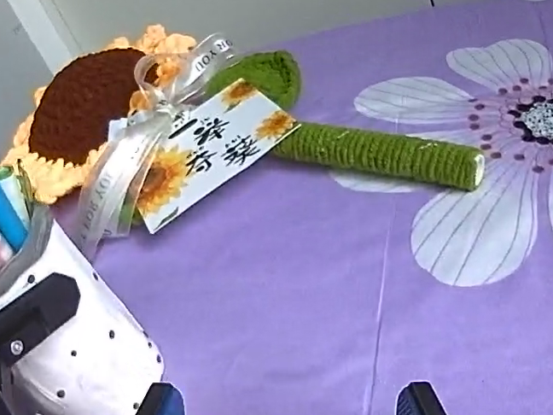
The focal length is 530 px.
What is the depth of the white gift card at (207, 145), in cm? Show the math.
Actual size ~ 10.2 cm
Endpoints: (139, 193), (271, 101)
Apparent size = sqrt((271 - 139)**2 + (193 - 101)**2) = 161 px
Depth = focal length * actual size / apparent size = 530 * 10.2 / 161 = 33.6 cm
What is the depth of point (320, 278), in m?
0.253
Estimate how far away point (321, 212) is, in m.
0.286
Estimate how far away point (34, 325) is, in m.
0.162
